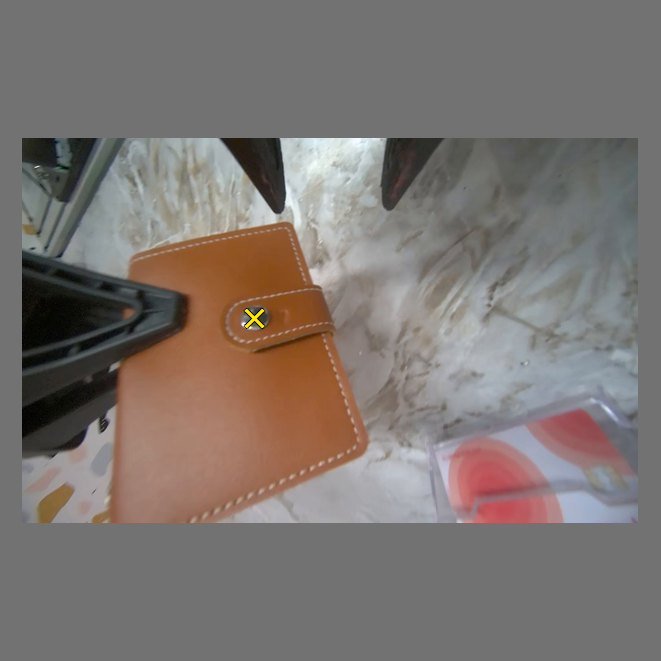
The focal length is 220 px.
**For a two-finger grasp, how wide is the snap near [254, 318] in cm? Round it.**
1

